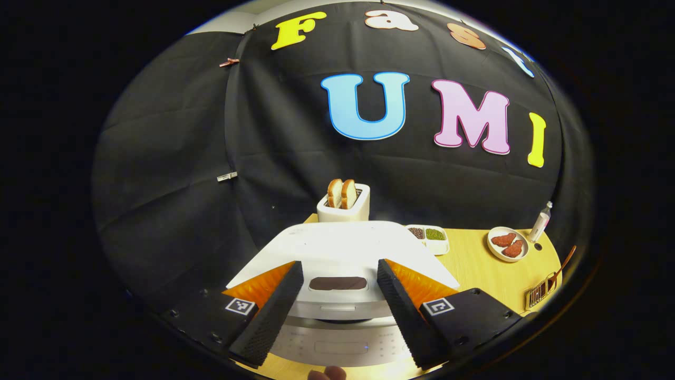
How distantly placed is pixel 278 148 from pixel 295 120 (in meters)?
0.156

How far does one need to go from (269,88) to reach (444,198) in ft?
2.966

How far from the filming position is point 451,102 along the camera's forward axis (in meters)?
0.420

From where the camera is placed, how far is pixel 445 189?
21.98 inches

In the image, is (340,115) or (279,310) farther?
(340,115)

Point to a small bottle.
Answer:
(541,221)

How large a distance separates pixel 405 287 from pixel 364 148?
564mm

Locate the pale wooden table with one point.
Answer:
(475, 264)

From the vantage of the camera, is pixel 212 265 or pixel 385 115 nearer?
pixel 385 115

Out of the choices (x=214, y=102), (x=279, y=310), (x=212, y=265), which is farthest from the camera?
(x=212, y=265)

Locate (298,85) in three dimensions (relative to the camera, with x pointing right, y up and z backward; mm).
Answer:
(-159, 491, -540)

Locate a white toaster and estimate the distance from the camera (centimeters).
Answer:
(345, 216), 41.8 centimeters

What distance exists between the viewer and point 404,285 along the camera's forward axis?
0.324 feet

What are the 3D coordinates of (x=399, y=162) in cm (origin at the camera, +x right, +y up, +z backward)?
(22.7, 12.6, -57.6)

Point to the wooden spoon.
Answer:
(563, 264)

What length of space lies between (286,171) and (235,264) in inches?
25.83

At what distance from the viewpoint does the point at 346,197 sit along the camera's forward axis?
17.74 inches

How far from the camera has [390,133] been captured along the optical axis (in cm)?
54.3

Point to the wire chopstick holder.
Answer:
[539,293]

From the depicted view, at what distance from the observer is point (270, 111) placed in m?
0.612

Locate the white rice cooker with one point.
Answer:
[343, 253]

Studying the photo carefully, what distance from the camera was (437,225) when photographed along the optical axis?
0.618 m

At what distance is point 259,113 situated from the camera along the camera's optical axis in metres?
0.623
